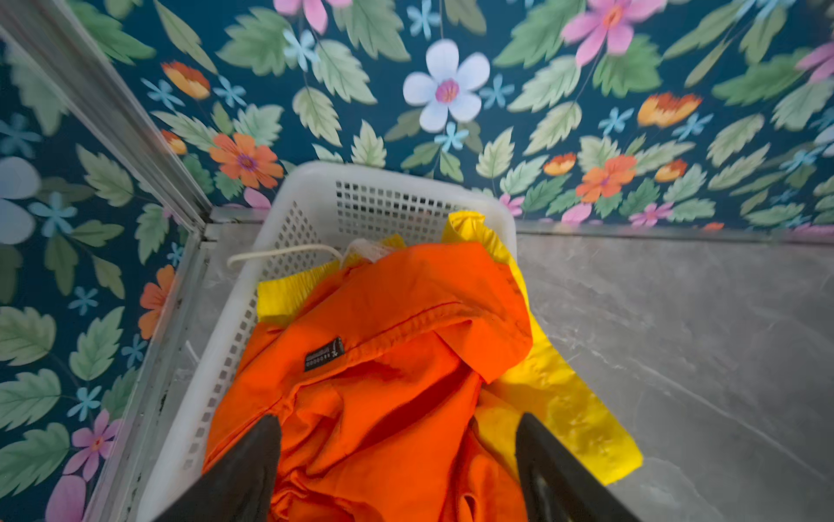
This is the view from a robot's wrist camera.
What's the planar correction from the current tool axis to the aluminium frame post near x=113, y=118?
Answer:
left: 302 millimeters; up: 80 millimeters
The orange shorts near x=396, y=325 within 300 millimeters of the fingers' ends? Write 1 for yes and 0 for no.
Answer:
1
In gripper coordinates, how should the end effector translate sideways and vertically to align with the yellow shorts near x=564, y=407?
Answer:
right: 127 millimeters; down: 103 millimeters
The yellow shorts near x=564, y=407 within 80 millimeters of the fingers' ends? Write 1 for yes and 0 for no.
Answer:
0
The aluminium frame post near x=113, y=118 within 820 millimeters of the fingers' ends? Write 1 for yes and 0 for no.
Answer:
1
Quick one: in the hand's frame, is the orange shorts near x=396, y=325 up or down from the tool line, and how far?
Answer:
down: 40 millimeters
